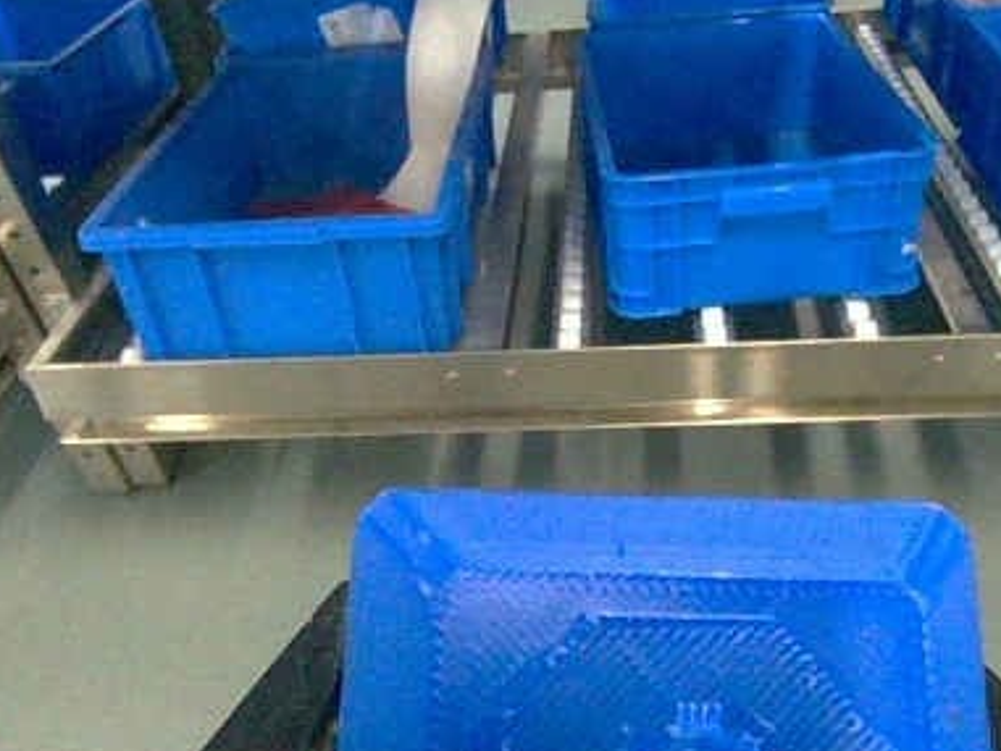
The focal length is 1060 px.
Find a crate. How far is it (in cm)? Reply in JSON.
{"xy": [747, 145], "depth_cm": 140.7}
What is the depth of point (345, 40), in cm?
141.4
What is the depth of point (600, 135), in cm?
108.8
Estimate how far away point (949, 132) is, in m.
1.46
